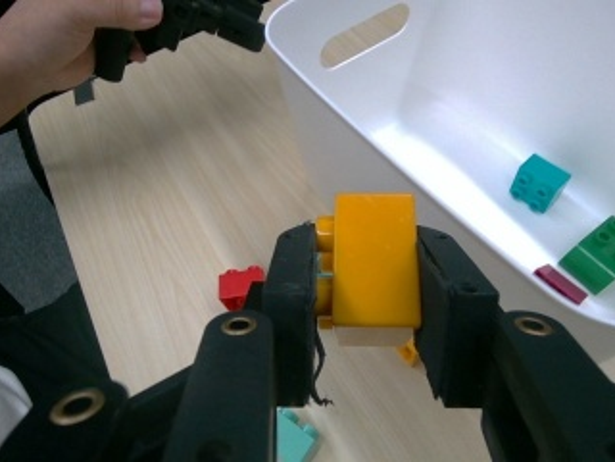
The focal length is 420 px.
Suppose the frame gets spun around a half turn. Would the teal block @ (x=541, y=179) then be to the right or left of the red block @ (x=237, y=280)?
left
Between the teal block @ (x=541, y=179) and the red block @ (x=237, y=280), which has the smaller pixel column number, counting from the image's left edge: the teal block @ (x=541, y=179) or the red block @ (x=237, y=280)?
the red block
